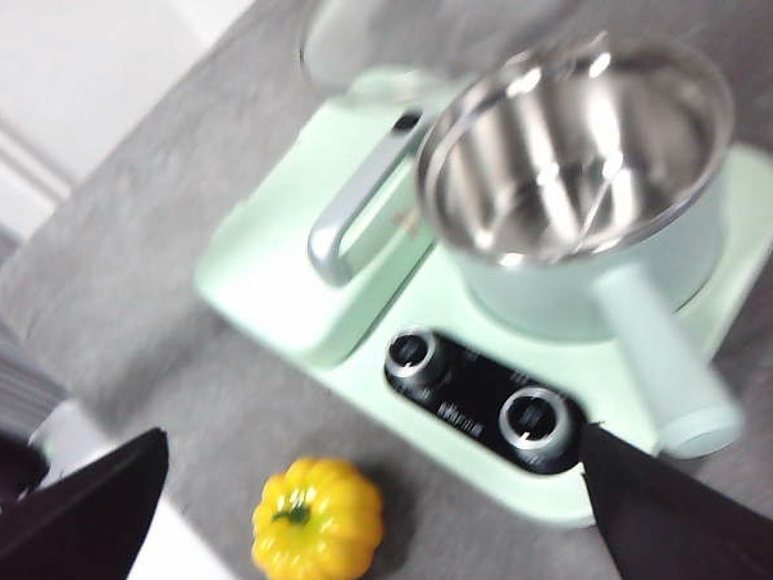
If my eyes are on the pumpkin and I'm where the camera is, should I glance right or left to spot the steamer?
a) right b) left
a)

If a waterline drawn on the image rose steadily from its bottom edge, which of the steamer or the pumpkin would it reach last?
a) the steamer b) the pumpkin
a)

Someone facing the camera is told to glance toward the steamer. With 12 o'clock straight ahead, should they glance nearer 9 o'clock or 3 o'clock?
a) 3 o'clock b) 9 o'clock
b)

